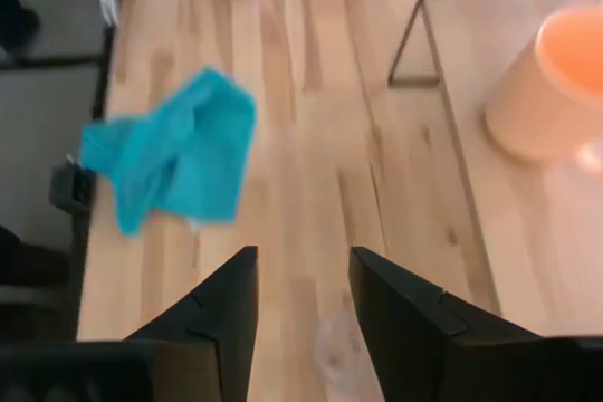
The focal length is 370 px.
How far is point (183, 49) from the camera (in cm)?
56.3
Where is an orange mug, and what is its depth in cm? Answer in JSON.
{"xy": [564, 99], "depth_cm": 23.8}
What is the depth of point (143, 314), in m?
0.416
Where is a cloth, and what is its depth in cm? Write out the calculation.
Position in the image: (170, 155)
Edge pixels: (114, 194), (254, 127)
Apparent span = √((254 - 114)² + (194 - 127)²) = 155 px
Physical span ≈ 19.9 cm
Distance = focal length · physical span / apparent span = 370 · 19.9 / 155 = 47.5 cm
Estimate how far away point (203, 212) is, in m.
0.453
